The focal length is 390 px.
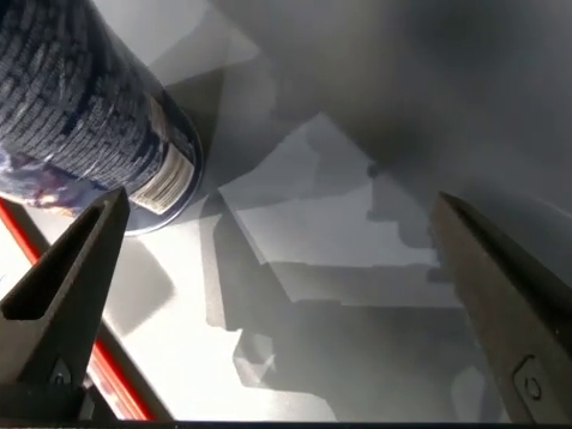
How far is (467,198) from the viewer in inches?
7.33

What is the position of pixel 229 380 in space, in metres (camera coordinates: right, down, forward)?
(-0.026, 0.075, 0.175)

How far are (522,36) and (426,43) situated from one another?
0.146ft

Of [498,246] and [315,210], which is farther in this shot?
[315,210]

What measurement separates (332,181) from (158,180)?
0.269ft

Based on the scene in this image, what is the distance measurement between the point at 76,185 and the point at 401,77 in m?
0.158

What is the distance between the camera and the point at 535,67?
0.642 feet

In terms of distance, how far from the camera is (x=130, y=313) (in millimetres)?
183

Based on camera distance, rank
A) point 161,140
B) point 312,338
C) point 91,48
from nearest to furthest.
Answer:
point 91,48
point 161,140
point 312,338

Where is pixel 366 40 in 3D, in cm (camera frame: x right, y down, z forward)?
(4.0, -8.9, 20.3)

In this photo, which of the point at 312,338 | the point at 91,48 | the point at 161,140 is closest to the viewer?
the point at 91,48

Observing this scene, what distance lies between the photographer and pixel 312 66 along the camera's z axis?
0.663 feet

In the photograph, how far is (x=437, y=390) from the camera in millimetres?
172

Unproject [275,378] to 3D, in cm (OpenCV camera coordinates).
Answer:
(-0.5, 7.3, 17.5)

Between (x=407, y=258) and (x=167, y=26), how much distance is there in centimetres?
17.4

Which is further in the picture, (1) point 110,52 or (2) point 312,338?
(2) point 312,338

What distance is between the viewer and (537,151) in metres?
0.189

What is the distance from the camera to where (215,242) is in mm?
187

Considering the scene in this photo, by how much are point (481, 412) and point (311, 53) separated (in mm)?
183

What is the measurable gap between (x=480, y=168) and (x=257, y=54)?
0.123 m

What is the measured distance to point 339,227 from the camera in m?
0.186

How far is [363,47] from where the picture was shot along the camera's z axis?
20.3 centimetres

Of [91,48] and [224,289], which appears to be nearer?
[91,48]
